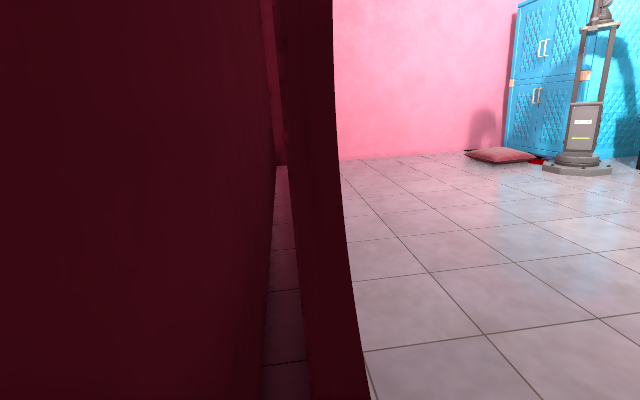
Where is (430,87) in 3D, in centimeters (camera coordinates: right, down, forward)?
(107.6, -109.5, 308.6)

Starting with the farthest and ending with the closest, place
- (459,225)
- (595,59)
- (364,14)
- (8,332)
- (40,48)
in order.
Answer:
1. (364,14)
2. (595,59)
3. (459,225)
4. (40,48)
5. (8,332)

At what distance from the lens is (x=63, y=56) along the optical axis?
5.72 inches

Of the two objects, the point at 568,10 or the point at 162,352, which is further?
the point at 568,10

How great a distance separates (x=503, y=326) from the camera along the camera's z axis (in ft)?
2.58

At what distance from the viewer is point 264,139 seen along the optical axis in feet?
5.15

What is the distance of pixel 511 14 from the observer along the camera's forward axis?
2.98m

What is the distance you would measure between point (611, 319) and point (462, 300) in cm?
33.9

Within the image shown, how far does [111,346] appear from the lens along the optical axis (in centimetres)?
16.1

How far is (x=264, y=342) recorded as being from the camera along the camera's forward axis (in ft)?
2.58

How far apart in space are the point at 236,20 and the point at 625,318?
1253 millimetres

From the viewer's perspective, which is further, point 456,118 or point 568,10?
point 456,118

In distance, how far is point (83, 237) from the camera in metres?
0.15

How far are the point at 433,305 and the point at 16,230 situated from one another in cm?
92.5

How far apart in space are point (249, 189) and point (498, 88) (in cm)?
327.1

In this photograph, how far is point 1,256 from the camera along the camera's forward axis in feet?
0.34

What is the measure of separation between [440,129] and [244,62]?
8.864 ft

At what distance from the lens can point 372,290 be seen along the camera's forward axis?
0.97 m

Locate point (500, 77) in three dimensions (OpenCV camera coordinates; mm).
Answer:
(1787, -1213, 3139)

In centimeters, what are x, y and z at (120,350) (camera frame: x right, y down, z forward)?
(-10.6, 8.0, 16.8)

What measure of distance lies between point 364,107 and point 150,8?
9.716 ft

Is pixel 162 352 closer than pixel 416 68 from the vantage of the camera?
Yes

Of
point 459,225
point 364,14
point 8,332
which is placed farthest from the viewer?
point 364,14
